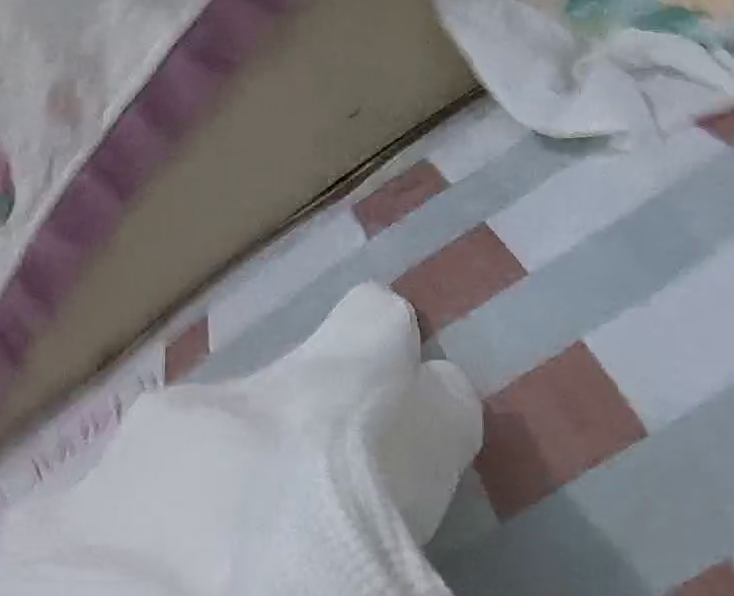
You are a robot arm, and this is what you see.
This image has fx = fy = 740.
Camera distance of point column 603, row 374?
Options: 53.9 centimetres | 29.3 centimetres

29.3 centimetres

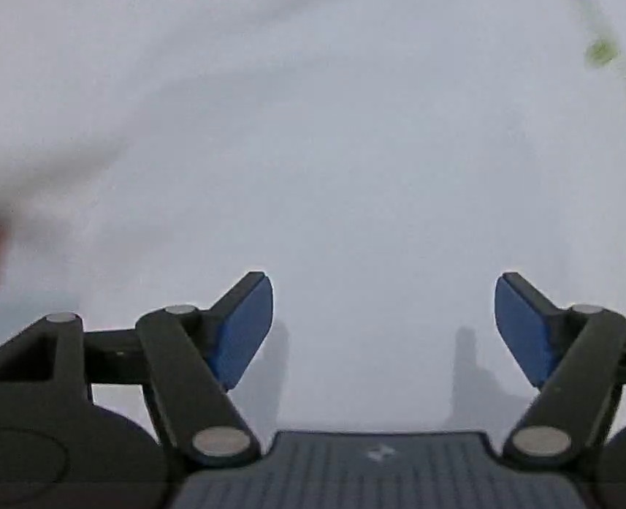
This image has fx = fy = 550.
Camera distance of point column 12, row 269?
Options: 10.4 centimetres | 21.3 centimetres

21.3 centimetres

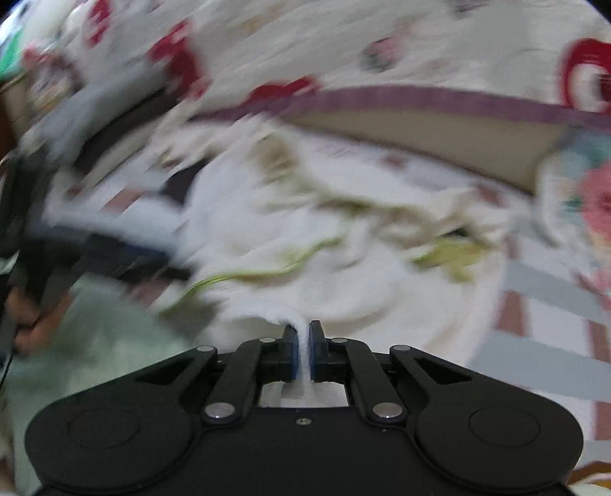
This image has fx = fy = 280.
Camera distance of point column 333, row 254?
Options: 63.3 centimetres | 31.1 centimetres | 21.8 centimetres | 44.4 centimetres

31.1 centimetres

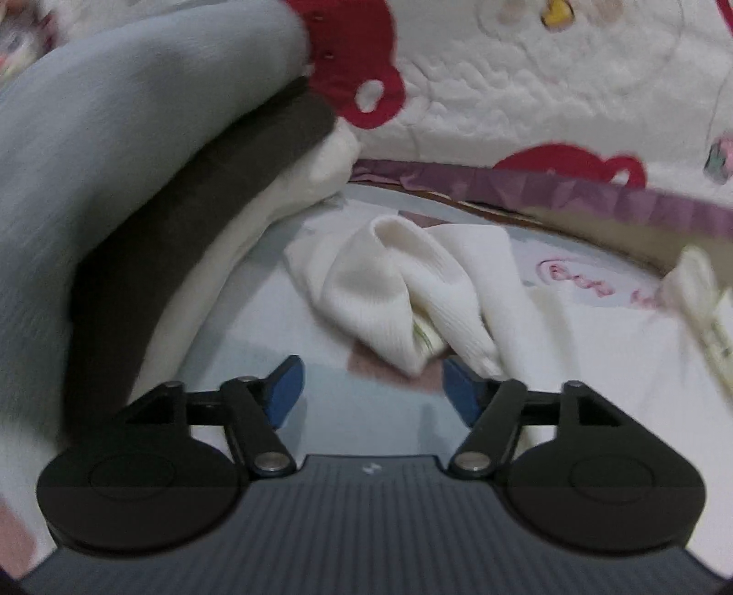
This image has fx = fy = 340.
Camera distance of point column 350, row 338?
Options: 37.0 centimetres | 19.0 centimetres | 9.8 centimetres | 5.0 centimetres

19.0 centimetres

